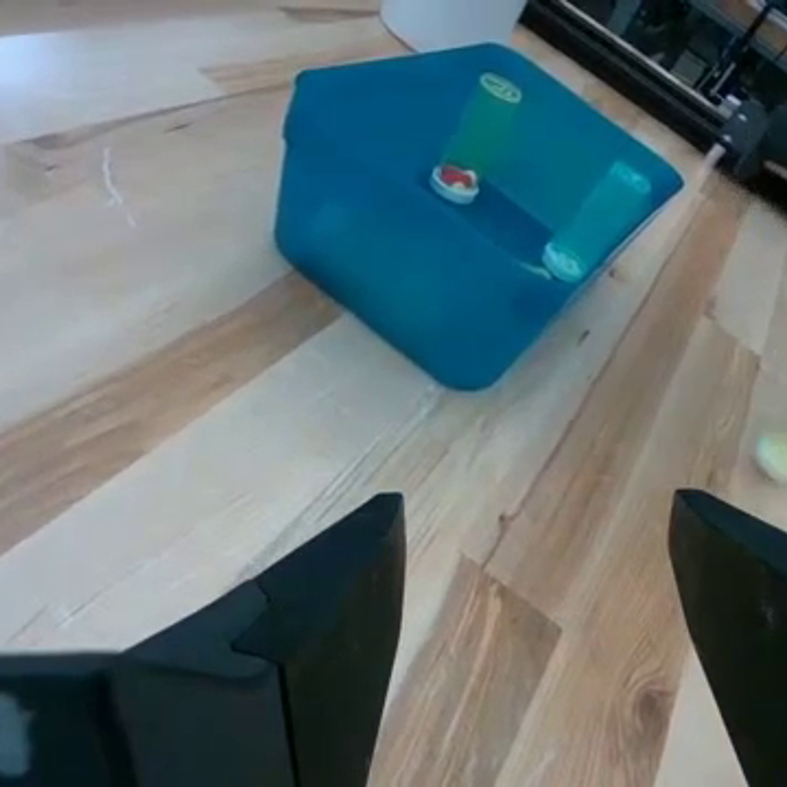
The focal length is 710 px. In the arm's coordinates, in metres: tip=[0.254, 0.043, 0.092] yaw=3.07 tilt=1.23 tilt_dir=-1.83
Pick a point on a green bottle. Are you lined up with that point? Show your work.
Green bottle: pixel (492, 121)
Going straight down, the gripper lands at: (329, 760)
Error right in the image ≈ 0.016 m
Error up in the image ≈ 0.288 m
Image right, in the arm's axes = (cos(yaw), sin(yaw)) = (cos(3.07), sin(3.07)) = (-0.997, 0.072)
Image up, in the arm's axes = (-sin(yaw), cos(yaw)) = (-0.072, -0.997)
Move = error right * image right + error up * image up = 0.016 * (-0.997, 0.072) + 0.288 * (-0.072, -0.997) = (-0.037, -0.286) m
Target = tip + move = (0.254, 0.043) + (-0.037, -0.286) = (0.217, -0.243) m
Length of the move = sqrt((-0.037)^2 + (-0.286)^2) = 0.288 m
Lined up (within 0.02 m)? 0.288 >= 0.02, so no
